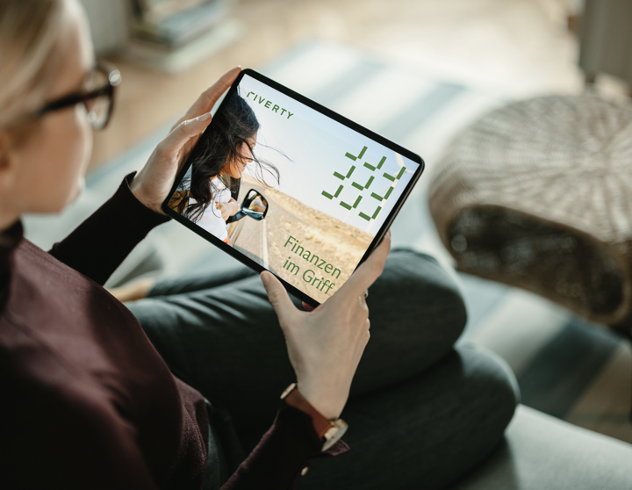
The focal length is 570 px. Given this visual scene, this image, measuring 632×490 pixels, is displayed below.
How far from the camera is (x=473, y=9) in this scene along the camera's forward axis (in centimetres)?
304

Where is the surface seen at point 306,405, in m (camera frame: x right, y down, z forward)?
(-0.01, 0.17, 0.61)

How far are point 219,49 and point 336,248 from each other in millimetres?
2343

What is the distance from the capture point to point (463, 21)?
116 inches

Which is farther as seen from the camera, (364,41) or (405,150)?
(364,41)

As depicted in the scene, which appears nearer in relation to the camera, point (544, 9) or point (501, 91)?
point (501, 91)

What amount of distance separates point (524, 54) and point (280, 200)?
2.33 m

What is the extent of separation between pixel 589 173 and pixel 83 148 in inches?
46.4

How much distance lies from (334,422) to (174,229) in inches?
52.5

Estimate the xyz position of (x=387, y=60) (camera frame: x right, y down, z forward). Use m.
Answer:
(0.33, -0.85, 2.64)

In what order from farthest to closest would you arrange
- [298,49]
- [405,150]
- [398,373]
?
[298,49] > [398,373] > [405,150]

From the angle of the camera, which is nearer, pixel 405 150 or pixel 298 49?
pixel 405 150

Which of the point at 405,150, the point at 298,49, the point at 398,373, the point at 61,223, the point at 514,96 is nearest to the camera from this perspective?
the point at 405,150

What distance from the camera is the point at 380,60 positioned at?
8.66 feet

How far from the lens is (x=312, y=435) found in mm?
606

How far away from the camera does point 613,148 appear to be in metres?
1.38

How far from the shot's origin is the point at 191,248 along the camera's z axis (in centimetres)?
177

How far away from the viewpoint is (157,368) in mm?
620

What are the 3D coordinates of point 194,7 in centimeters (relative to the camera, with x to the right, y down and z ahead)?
(-59, -116, 279)

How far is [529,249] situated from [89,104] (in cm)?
119

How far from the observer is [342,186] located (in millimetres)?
708

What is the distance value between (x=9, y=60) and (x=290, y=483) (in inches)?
19.2

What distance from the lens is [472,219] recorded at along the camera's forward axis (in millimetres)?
1487
